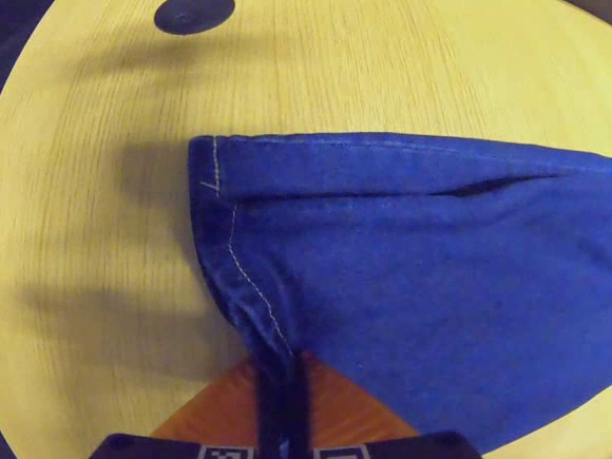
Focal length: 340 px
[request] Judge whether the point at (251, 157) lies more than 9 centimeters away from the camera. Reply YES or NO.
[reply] YES
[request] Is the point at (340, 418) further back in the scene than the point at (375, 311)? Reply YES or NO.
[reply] NO
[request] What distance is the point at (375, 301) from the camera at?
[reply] Around 14.3 centimeters.
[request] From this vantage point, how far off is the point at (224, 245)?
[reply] Depth: 14.3 centimeters.
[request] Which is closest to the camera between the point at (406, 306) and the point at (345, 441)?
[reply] It looks like the point at (345, 441) is nearer.
